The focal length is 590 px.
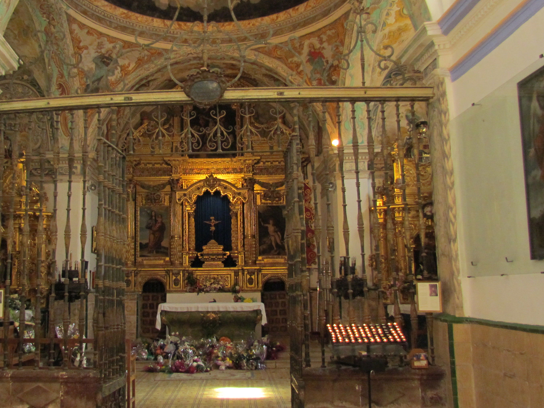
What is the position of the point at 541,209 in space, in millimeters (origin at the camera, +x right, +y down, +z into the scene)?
(2129, 37, 4939)

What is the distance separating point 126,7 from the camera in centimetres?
1270

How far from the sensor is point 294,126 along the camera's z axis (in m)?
6.26

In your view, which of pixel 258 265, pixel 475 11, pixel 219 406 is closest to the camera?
pixel 475 11

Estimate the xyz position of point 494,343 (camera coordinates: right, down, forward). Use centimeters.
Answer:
(203, 128, 569)

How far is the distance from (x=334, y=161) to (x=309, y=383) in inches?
285

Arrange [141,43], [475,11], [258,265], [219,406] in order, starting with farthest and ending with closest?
1. [258,265]
2. [141,43]
3. [219,406]
4. [475,11]

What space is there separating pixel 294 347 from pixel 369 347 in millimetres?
747

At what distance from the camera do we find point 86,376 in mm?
6204

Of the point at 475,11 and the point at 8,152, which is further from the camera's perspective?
the point at 8,152

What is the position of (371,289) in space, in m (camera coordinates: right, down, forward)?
(1.17, 1.02, 7.22)

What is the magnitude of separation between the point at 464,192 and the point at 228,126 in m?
10.9

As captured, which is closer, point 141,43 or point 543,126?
point 543,126

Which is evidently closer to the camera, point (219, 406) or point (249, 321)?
point (219, 406)

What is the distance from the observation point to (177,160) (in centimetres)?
1635

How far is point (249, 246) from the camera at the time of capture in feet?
53.0

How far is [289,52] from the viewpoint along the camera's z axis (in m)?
13.7

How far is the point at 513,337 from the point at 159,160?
1260 centimetres

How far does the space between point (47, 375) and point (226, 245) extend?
408 inches

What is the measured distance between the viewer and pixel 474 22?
601 cm

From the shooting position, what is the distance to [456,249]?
6377 mm

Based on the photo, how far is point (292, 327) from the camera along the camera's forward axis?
6252 mm

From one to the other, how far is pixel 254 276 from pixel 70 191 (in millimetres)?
9167
